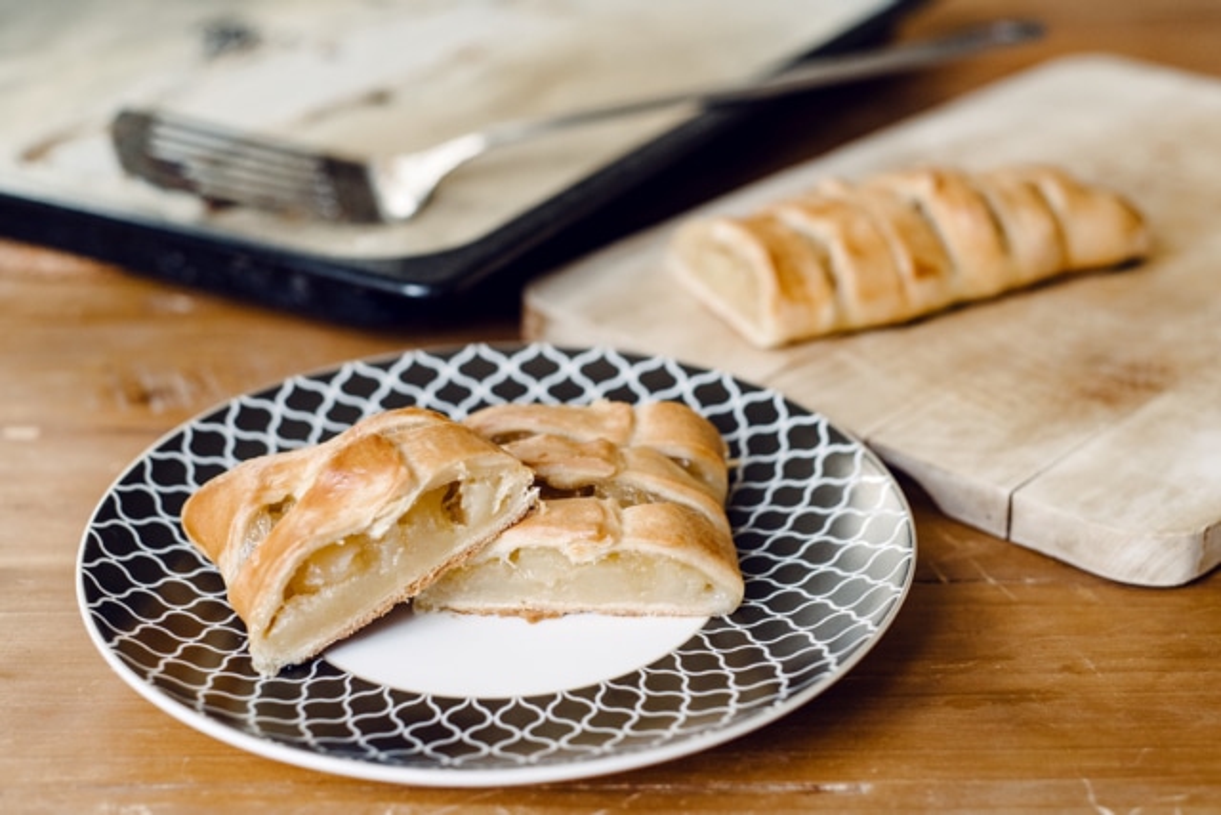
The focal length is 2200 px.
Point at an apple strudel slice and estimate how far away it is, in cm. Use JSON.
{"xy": [350, 527], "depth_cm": 54.3}
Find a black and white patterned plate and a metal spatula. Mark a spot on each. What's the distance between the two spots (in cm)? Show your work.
Black and white patterned plate: pixel (479, 665), depth ≈ 55.2 cm
Metal spatula: pixel (416, 174), depth ≈ 78.6 cm
Gap in the image plane ≈ 15.2 cm
Depth gap = 78.6 − 55.2 = 23.4 cm
Total distance = √(gap in the image plane² + depth gap²) = √(15.2² + 23.4²) = 27.9 cm
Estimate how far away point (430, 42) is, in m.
0.970
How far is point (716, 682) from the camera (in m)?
0.539
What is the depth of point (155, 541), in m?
0.594
